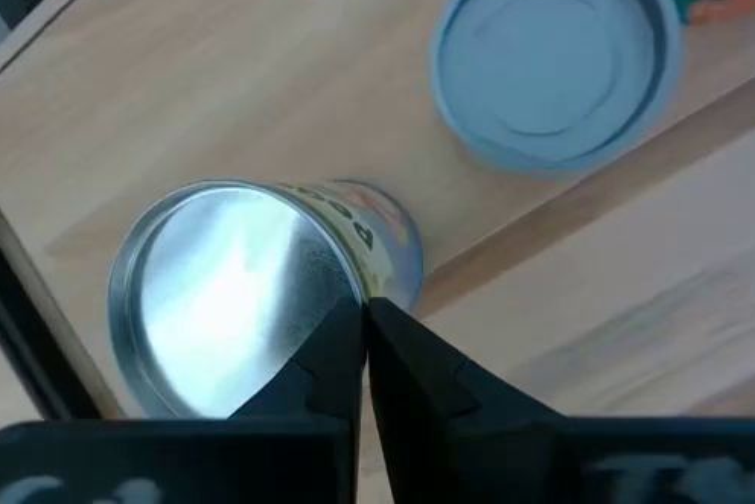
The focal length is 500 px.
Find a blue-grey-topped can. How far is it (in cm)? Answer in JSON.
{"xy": [557, 41], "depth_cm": 14.0}
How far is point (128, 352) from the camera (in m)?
0.125
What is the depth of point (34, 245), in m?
0.256
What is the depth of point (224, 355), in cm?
12.1
